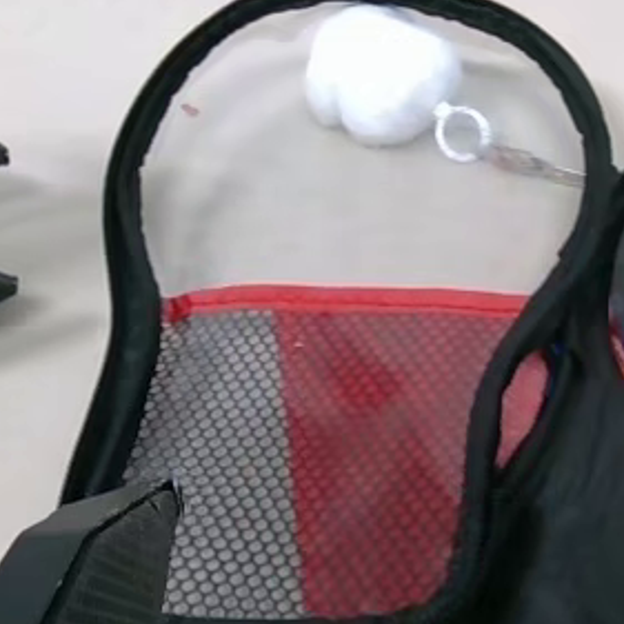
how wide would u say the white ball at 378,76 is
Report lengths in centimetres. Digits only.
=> 5.6
